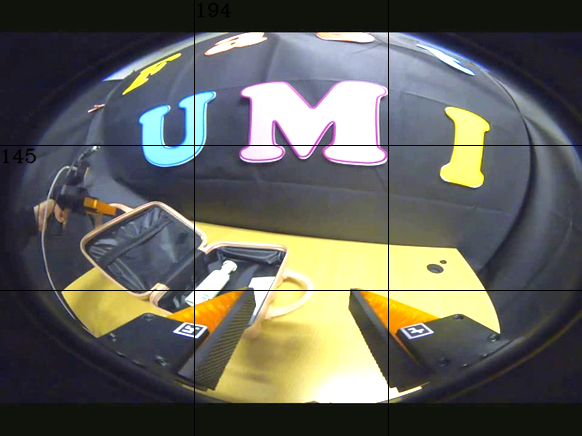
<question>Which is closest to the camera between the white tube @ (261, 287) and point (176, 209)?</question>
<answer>The white tube @ (261, 287)</answer>
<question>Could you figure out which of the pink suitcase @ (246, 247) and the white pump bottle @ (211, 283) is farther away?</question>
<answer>The pink suitcase</answer>
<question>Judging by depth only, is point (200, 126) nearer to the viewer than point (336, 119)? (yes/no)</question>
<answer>No</answer>
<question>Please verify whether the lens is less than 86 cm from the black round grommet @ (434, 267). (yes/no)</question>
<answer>Yes</answer>
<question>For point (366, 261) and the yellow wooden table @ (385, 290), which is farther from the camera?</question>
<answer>Point (366, 261)</answer>
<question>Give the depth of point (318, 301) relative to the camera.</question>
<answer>37.4 cm</answer>
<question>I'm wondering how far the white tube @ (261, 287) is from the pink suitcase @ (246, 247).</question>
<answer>14.2 cm</answer>
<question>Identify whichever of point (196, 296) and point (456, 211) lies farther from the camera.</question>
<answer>Point (456, 211)</answer>
